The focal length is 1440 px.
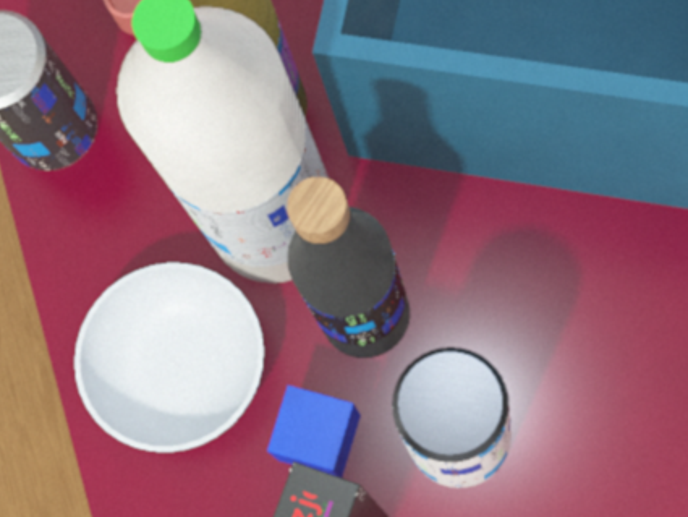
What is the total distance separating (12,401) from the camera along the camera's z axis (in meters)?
1.812

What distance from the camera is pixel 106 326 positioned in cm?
94.8

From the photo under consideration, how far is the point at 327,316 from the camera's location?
2.750ft

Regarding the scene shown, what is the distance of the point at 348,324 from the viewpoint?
2.789 feet

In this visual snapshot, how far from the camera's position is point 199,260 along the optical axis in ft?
3.195

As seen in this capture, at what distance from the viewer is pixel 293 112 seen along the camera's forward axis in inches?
30.81

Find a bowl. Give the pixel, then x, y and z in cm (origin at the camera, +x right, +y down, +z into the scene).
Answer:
[169,357], at (-11.6, 6.6, 95.3)

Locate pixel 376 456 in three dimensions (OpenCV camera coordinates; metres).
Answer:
(0.021, 0.127, 0.923)

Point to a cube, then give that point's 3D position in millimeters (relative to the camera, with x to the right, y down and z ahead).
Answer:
[314,431], at (-18, 107, 888)

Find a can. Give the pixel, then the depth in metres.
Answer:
[20, 89], 0.890 metres

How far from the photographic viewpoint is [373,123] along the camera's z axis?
911 millimetres

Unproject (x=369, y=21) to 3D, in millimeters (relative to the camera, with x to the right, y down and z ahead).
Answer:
(16, -147, 905)

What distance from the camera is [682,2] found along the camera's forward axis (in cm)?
97.9

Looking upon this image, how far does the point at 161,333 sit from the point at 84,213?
10.5 cm
